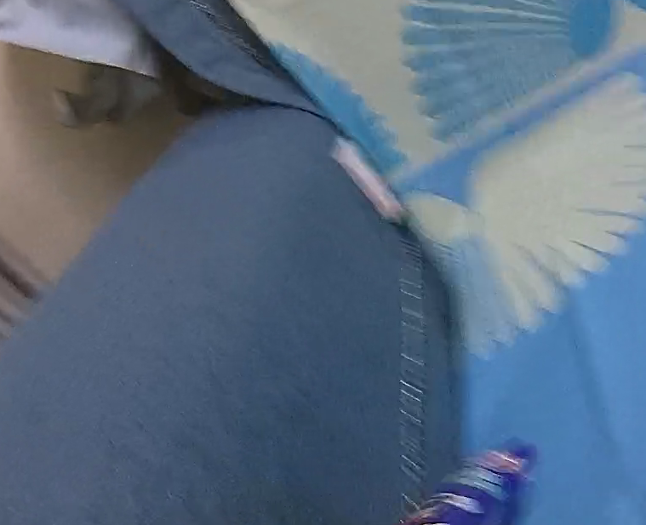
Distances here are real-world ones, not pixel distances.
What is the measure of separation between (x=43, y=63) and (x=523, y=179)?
1.726 ft

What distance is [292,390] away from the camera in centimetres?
19.1

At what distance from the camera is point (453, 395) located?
0.918 ft

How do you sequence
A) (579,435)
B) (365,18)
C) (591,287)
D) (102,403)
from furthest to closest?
(365,18)
(591,287)
(579,435)
(102,403)

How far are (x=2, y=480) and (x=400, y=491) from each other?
12.6 cm

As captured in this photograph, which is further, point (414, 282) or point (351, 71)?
point (351, 71)

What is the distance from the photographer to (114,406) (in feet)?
0.525

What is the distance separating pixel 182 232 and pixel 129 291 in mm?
43

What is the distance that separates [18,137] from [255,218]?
0.549 metres

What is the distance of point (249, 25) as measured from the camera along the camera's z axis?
0.376 m

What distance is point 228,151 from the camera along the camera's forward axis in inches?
12.88

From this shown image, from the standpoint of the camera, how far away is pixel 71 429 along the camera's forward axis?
0.505 feet

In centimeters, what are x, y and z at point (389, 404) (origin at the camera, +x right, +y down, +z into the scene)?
(2.4, 5.2, 22.9)

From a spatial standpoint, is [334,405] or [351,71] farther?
[351,71]

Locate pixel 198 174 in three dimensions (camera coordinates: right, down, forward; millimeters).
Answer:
(-63, -45, 313)

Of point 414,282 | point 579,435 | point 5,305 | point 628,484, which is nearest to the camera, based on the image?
point 628,484

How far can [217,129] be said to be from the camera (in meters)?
0.375

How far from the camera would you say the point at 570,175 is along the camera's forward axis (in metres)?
0.346

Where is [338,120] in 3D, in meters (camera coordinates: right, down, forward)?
(0.007, -0.086, 0.376)

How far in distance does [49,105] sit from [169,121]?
152 millimetres

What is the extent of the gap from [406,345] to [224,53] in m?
0.231

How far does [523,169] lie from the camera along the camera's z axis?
37.2 centimetres

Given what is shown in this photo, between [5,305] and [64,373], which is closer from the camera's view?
[64,373]
